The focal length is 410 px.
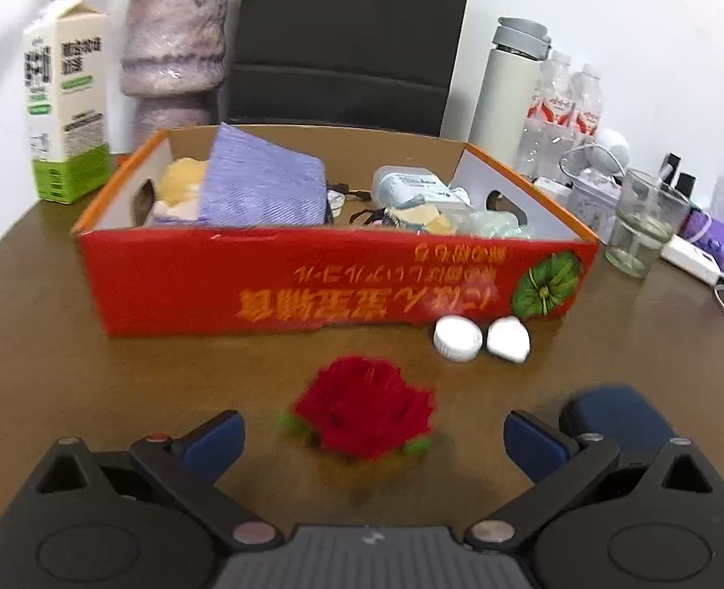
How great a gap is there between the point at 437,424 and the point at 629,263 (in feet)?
1.109

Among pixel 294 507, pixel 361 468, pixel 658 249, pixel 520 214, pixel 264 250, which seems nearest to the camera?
pixel 294 507

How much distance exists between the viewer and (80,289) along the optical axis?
23.9cm

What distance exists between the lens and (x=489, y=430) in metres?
0.196

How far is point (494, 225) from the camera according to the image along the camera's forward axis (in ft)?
0.918

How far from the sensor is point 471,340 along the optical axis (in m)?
0.239

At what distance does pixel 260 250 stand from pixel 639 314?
33.6cm

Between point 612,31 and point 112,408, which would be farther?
point 612,31

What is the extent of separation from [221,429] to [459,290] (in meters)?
0.167

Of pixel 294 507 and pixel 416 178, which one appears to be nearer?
pixel 294 507

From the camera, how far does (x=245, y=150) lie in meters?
0.293

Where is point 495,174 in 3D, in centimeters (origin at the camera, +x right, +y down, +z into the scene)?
(12.9, -11.7, 37.0)

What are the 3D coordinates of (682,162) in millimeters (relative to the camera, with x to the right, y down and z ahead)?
(687, -297, 646)

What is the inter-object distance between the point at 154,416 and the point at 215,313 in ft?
0.214

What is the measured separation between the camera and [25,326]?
0.658ft

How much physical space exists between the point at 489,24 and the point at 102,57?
0.502 metres

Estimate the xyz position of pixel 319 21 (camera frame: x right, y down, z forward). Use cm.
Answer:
(-4.8, -29.9, 37.3)

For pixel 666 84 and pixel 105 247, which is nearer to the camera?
pixel 105 247

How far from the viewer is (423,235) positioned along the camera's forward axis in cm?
21.3

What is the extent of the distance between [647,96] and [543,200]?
539mm

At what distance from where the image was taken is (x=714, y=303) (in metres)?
0.381

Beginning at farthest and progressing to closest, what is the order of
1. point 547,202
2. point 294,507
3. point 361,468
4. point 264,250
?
point 547,202 → point 264,250 → point 361,468 → point 294,507

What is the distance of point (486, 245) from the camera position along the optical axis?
223 mm
